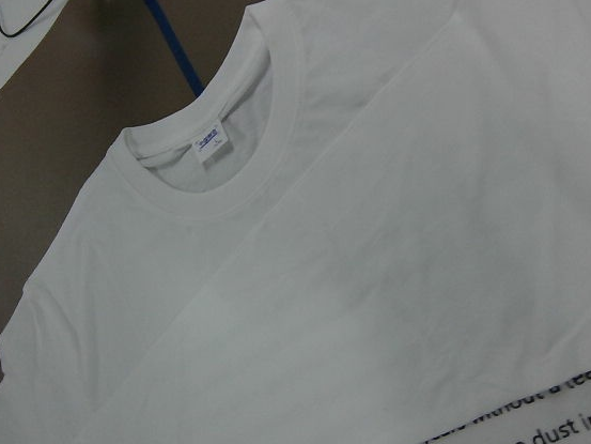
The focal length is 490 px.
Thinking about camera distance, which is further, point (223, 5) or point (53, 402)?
point (53, 402)

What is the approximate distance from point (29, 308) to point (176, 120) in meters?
0.244

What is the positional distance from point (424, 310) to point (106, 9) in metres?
0.374

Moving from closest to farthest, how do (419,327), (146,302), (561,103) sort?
(561,103) < (419,327) < (146,302)

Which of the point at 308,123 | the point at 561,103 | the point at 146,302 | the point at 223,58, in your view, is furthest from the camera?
the point at 146,302

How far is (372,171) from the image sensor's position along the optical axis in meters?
0.329

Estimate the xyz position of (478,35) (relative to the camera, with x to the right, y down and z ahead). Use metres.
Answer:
(0.111, -0.113, 0.301)

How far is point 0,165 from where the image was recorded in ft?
1.640

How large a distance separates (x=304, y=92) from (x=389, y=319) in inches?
6.57

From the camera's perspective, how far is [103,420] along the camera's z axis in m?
0.429

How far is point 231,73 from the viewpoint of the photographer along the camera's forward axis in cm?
37.9

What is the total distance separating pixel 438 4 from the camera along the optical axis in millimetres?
313

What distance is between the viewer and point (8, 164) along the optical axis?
19.48 inches

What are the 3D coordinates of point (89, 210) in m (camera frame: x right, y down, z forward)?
(-0.188, -0.011, 0.443)

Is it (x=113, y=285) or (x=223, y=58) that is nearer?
(x=223, y=58)

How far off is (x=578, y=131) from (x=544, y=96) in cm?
2.7

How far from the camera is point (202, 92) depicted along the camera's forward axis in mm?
392

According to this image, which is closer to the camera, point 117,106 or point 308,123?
point 308,123

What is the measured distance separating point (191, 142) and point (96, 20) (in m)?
0.163

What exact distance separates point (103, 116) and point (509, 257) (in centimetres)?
35.1

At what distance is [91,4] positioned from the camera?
445 mm

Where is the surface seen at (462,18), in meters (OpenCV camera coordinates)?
(0.103, -0.125, 0.306)

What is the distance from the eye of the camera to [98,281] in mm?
436
